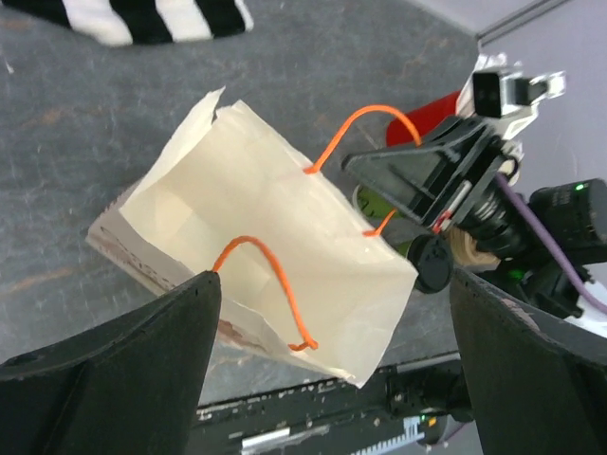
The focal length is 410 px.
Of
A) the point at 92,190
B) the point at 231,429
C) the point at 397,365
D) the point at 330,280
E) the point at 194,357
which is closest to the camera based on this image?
the point at 194,357

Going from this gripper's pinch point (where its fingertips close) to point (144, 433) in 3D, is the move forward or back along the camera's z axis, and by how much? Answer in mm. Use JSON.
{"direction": "back", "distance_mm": 55}

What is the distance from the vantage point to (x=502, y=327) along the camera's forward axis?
0.097 meters

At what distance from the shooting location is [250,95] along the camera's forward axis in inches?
23.61

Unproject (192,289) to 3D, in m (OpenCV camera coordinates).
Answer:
(-0.033, 0.019, 0.127)

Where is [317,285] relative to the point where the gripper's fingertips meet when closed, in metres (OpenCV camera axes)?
(0.004, 0.040, 0.266)

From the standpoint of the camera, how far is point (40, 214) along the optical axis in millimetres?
451

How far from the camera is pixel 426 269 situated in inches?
22.84

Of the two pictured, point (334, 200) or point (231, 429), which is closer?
point (334, 200)

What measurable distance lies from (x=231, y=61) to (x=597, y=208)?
0.491 meters

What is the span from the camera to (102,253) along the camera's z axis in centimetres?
47.2

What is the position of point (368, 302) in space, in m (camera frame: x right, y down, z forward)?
(0.058, 0.067, 0.359)

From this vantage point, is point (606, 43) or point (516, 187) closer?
point (606, 43)

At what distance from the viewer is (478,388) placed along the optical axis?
0.376 ft

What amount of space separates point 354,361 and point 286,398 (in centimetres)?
27.2

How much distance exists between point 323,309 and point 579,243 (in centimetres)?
23.2

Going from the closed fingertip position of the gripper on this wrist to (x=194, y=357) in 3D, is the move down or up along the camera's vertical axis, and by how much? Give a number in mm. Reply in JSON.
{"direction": "down", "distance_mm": 20}

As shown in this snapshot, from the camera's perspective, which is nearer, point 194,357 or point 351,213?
point 194,357

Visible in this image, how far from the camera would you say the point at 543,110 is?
33.44 inches

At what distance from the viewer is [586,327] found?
0.361 meters

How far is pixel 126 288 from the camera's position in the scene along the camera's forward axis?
0.486 meters

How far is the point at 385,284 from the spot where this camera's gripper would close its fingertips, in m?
0.219

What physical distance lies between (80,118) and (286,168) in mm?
284

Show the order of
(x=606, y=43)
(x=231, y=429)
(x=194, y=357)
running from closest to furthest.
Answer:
(x=194, y=357)
(x=231, y=429)
(x=606, y=43)

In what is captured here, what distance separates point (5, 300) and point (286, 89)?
441mm

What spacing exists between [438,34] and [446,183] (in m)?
0.675

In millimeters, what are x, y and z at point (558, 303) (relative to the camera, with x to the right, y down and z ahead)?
(238, 72, 363)
